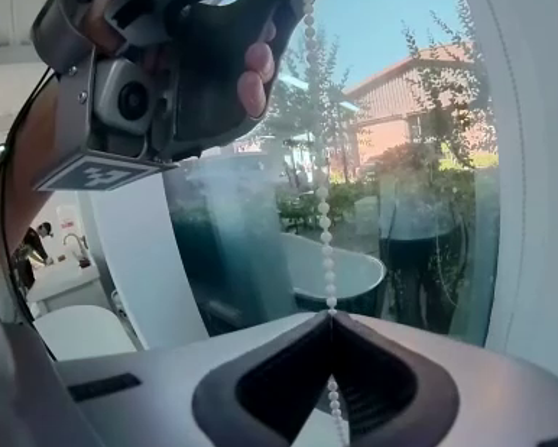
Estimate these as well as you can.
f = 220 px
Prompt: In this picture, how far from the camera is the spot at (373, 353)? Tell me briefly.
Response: Depth: 7.5 centimeters.

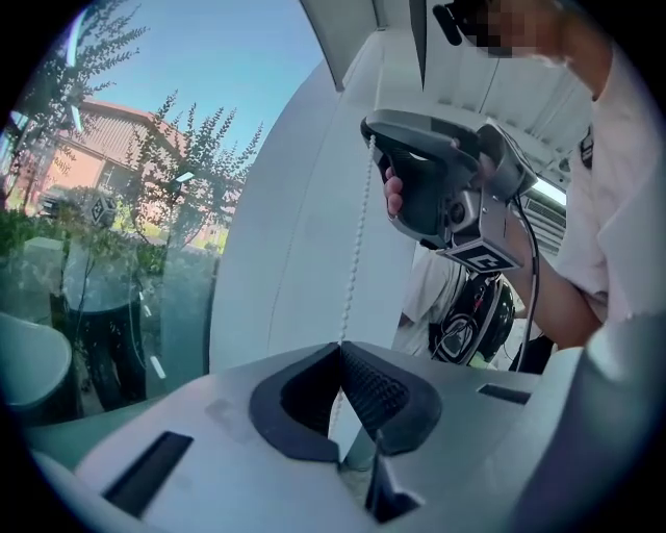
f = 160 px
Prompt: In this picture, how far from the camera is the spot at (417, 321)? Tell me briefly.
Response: Depth: 56.6 centimeters.

